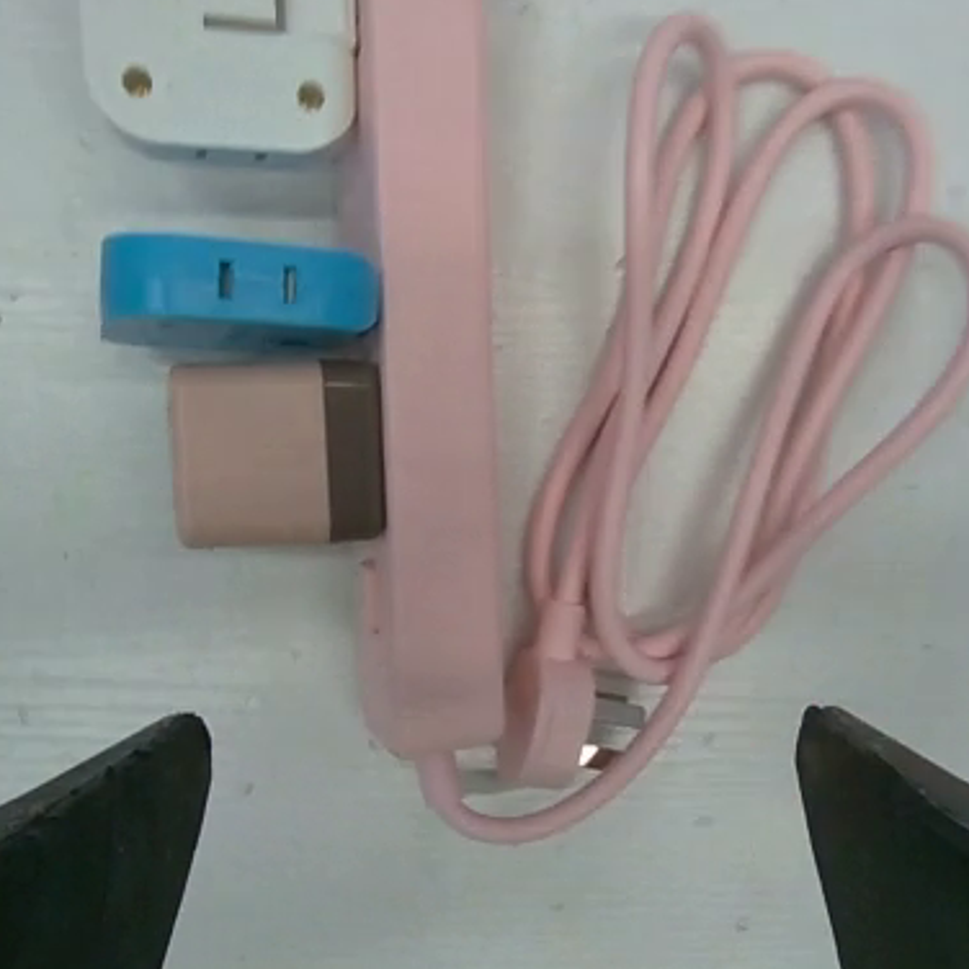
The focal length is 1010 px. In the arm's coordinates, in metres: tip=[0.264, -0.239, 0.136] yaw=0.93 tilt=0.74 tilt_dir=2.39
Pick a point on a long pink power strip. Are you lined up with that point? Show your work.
Long pink power strip: at (436, 694)
Spot straight below the gripper: (479, 625)
Error right in the image ~ -0.009 m
Error up in the image ~ -0.016 m
Image right, in the arm's axes = (cos(yaw), sin(yaw)) = (cos(0.93), sin(0.93)) = (0.598, 0.802)
Image up, in the arm's axes = (-sin(yaw), cos(yaw)) = (-0.802, 0.598)
Move = error right * image right + error up * image up = -0.009 * (0.598, 0.802) + (-0.016) * (-0.802, 0.598) = (0.007, -0.017) m
Goal = tip + move = (0.264, -0.239) + (0.007, -0.017) = (0.271, -0.256) m
Length of the move = sqrt(0.007**2 + (-0.017)**2) = 0.018 m
Lined up (within 0.02 m)? 0.018 < 0.02, so yes
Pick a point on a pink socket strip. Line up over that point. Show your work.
Pink socket strip: at (431, 609)
Spot straight below the gripper: (479, 625)
Error right in the image ~ -0.010 m
Error up in the image ~ 0.004 m
Image right, in the arm's axes = (cos(yaw), sin(yaw)) = (cos(0.93), sin(0.93)) = (0.598, 0.802)
Image up, in the arm's axes = (-sin(yaw), cos(yaw)) = (-0.802, 0.598)
Move = error right * image right + error up * image up = -0.010 * (0.598, 0.802) + 0.004 * (-0.802, 0.598) = (-0.009, -0.006) m
Goal = tip + move = (0.264, -0.239) + (-0.009, -0.006) = (0.255, -0.245) m
Length of the move = sqrt((-0.009)**2 + (-0.006)**2) = 0.011 m
Lined up to begin with (within 0.02 m)? 0.011 < 0.02, so yes
